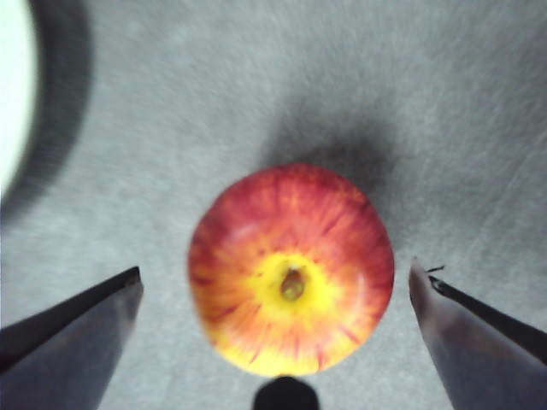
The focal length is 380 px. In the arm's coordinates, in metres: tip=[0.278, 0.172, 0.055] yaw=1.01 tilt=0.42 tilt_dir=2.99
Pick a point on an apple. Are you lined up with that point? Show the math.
Apple: at (291, 268)
Going straight down, the gripper lands at: (279, 278)
Offset right in the picture ≈ 0.006 m
Offset up in the picture ≈ 0.005 m
Picture right, in the arm's axes = (cos(yaw), sin(yaw)) = (cos(1.01), sin(1.01)) = (0.532, 0.847)
Picture up, in the arm's axes = (-sin(yaw), cos(yaw)) = (-0.847, 0.532)
Move = offset right · picture right + offset up · picture up = 0.006 · (0.532, 0.847) + 0.005 · (-0.847, 0.532) = (-0.001, 0.008) m
Target = tip + move = (0.278, 0.172) + (-0.001, 0.008) = (0.277, 0.180) m
Distance to move = √((-0.001)² + 0.008²) = 0.008 m
Lined up (within 0.02 m)? 0.008 < 0.02, so yes
